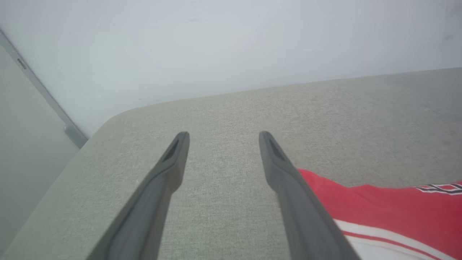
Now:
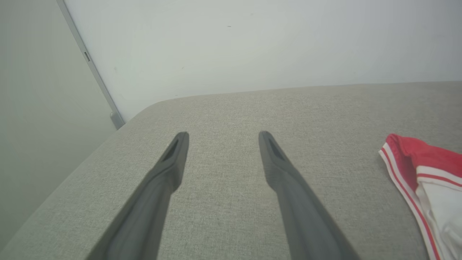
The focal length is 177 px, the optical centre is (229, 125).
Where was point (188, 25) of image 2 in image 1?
[144, 21]
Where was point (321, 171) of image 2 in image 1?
hidden
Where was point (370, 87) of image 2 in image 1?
[344, 86]
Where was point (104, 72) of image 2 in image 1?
[47, 80]
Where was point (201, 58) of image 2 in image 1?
[164, 58]
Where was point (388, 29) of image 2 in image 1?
[356, 20]
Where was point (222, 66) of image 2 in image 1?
[189, 65]
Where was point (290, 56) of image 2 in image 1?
[261, 51]
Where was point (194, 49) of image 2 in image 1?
[154, 48]
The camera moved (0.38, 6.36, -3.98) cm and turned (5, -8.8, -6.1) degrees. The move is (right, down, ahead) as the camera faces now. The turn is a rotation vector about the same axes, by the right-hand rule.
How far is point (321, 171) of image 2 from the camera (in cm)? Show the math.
Same point in image 1: hidden, so can't triangulate
Estimated depth: about 22.4 cm
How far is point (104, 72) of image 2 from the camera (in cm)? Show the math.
Same point in image 1: (47, 80)
Lens distortion: too large to triangulate
Estimated depth: about 77.4 cm
